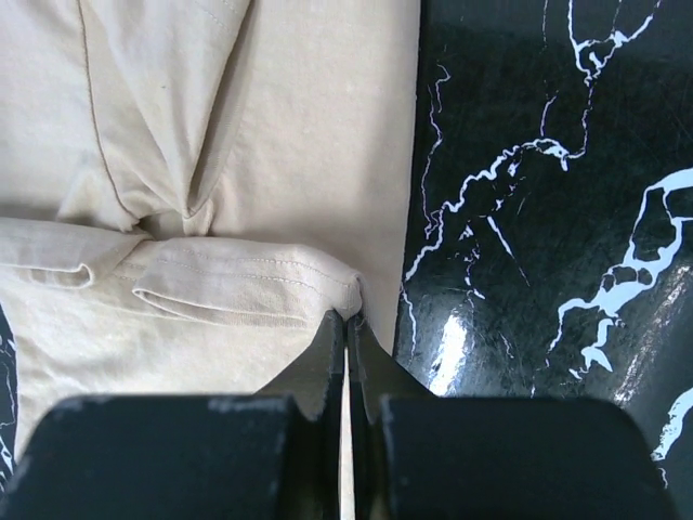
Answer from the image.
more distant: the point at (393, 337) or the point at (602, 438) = point at (393, 337)
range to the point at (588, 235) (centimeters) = 15.6
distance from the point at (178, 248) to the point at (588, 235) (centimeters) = 17.2
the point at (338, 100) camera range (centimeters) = 16.4
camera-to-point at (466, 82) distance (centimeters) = 15.5
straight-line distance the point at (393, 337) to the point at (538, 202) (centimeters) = 8.4
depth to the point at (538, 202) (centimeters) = 15.8
